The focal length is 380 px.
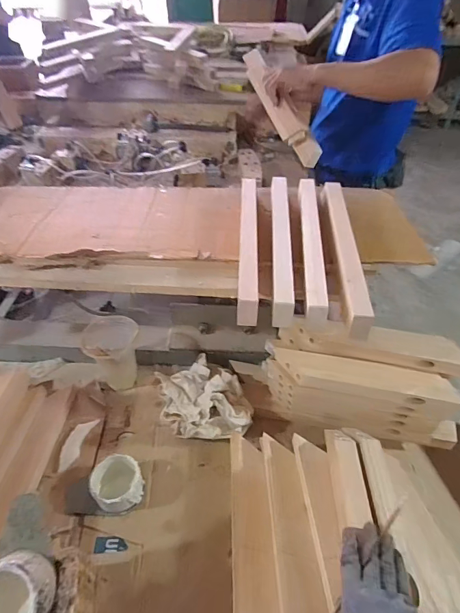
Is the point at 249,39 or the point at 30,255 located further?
the point at 249,39

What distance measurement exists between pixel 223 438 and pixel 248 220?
413 millimetres

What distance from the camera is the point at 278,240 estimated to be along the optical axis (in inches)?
26.95

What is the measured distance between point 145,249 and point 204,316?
219 mm

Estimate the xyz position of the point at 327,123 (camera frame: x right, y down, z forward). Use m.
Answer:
(0.296, -0.561, 1.190)

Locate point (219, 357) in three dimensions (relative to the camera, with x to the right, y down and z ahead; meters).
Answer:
(-0.024, 0.113, 0.852)

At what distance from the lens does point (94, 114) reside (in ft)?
5.384

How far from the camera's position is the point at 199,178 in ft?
4.156

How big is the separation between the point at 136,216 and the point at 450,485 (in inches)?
54.30

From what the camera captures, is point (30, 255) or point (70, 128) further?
point (70, 128)

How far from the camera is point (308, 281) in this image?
606mm

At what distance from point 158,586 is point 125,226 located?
2.108ft

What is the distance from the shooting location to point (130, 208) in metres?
0.849

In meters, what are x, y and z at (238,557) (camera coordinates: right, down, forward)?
(0.012, 0.367, 0.552)

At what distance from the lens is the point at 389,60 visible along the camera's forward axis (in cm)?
80.8

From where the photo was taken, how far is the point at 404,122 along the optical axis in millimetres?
1068

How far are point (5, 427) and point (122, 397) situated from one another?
224 mm

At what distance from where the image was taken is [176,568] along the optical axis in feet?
1.906

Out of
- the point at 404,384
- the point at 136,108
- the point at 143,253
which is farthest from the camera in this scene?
the point at 136,108

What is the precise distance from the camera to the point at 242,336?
868mm

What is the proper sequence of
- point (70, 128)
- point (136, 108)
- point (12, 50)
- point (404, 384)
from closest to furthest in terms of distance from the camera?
1. point (404, 384)
2. point (70, 128)
3. point (136, 108)
4. point (12, 50)

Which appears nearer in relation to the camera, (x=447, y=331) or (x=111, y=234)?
(x=111, y=234)

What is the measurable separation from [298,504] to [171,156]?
3.864ft
